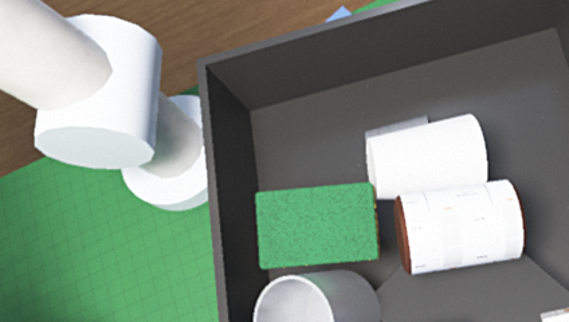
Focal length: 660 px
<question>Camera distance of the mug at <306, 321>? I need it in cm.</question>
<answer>68.3</answer>
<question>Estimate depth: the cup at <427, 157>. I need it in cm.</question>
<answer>61.8</answer>
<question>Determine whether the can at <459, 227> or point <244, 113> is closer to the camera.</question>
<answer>can at <459, 227></answer>
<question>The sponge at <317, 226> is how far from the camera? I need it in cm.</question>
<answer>63.3</answer>
